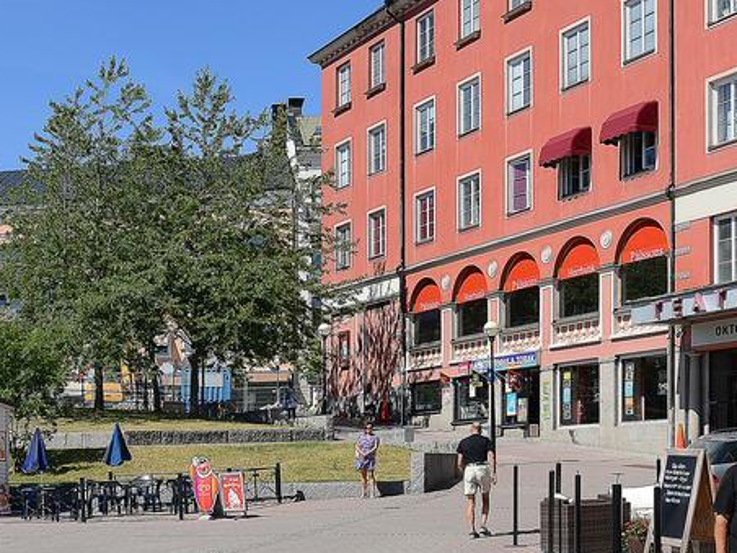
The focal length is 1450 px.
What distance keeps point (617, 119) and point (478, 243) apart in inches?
364

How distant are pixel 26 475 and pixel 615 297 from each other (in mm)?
18680

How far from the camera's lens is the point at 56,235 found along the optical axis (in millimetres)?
50028

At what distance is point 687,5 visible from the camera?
4283 cm

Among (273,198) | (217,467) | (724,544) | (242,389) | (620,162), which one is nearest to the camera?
(724,544)

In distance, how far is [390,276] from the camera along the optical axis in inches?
2303

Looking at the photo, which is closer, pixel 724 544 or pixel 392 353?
pixel 724 544

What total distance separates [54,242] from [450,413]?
15.5 m

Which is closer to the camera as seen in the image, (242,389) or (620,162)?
(620,162)

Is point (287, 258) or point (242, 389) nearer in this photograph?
point (287, 258)

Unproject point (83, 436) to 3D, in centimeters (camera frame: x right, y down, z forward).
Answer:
(-841, 472, 4226)

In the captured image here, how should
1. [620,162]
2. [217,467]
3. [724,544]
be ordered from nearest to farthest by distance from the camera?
[724,544] → [217,467] → [620,162]

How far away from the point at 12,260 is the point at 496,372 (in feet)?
58.6

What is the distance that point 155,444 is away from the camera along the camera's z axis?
42153mm

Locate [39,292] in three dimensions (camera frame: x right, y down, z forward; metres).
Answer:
(-11.39, 0.55, 49.64)

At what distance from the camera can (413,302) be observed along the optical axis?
57.0m

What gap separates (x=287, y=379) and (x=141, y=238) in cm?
2471

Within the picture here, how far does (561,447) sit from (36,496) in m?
17.6

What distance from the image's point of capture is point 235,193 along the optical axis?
50901mm

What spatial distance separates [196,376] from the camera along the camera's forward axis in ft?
170

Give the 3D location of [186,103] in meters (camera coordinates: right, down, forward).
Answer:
(-6.60, -6.26, 52.52)

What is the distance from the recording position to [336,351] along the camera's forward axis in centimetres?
6398

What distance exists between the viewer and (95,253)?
49.3 m
